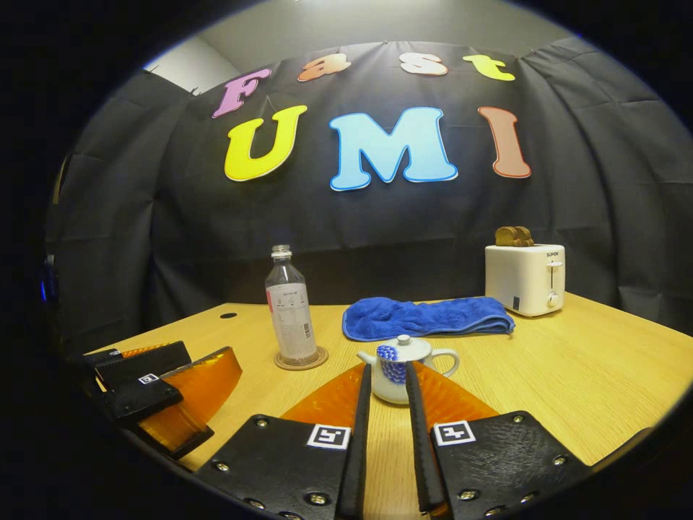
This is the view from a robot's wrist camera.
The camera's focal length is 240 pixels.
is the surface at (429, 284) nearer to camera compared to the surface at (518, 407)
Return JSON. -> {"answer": false}
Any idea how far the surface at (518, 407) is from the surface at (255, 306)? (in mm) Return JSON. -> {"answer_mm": 745}
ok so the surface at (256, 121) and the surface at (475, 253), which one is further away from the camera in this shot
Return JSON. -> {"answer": "surface at (256, 121)"}
